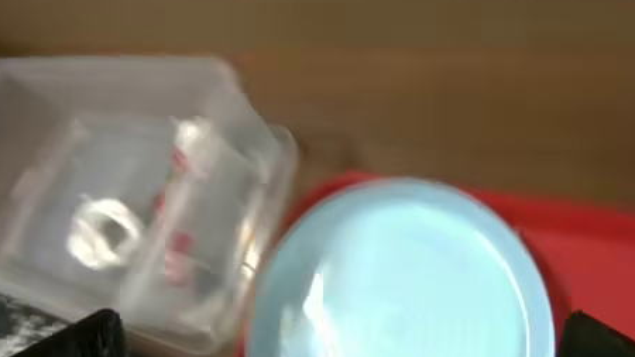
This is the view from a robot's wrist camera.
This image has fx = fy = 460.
Need depth of the surface at (376, 294) from the camera. Answer in inches. -> 11.8 inches.
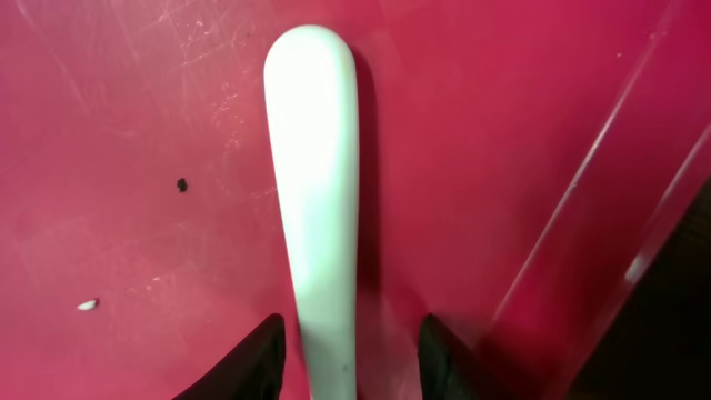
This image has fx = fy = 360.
Need depth of the surface at (200, 119) from the camera. Answer in inches. -> 3.7 inches.
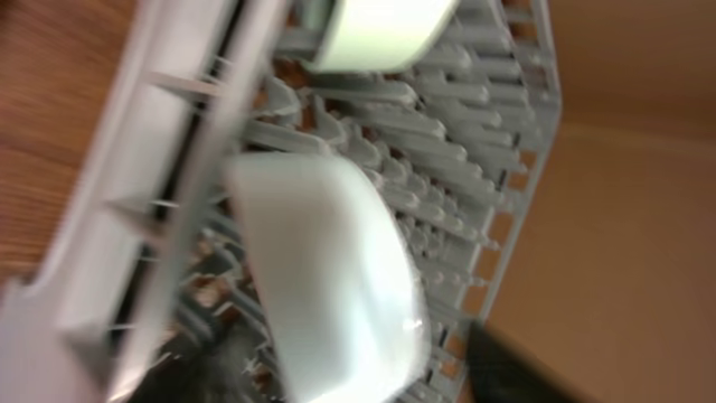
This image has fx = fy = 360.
Need depth of the surface at (82, 264) from the camera. Answer in inches. -> 5.5 inches.
